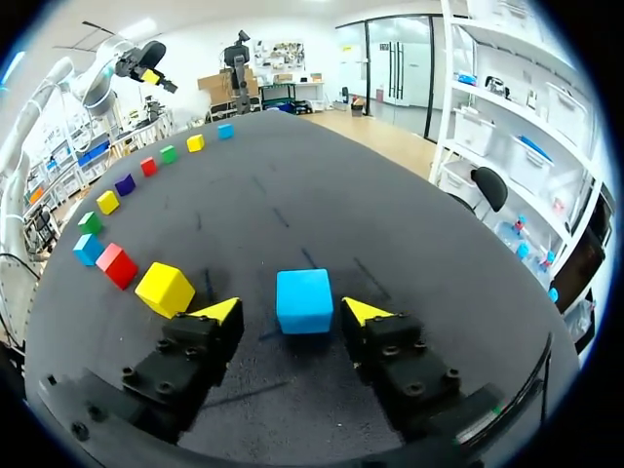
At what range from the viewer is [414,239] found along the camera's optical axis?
6.73 inches

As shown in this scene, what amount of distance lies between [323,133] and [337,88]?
495.0 centimetres

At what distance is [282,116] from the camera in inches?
22.89

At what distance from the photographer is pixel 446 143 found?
39.87 inches

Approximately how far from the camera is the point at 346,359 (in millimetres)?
102

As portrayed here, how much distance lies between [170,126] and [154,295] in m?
4.217

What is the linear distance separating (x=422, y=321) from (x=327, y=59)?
529.7 cm

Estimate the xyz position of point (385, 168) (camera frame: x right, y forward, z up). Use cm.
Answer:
(13.0, 28.1, 8.9)

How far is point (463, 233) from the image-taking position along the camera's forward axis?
0.170m

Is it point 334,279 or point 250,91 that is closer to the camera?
point 334,279

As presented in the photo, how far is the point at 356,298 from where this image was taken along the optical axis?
0.133 meters

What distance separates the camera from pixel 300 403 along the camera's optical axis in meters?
0.083

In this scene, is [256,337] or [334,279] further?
[334,279]

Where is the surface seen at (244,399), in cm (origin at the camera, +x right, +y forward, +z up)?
(-3.1, 8.4, -9.8)

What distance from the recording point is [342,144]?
14.04 inches

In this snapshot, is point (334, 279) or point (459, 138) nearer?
point (334, 279)

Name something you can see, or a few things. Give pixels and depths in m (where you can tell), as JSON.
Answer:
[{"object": "yellow cube", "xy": [164, 289], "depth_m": 0.110}, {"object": "end blue cube", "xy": [304, 301], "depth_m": 0.104}, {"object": "red cube", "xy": [118, 266]}]

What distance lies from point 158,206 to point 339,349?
0.280 m
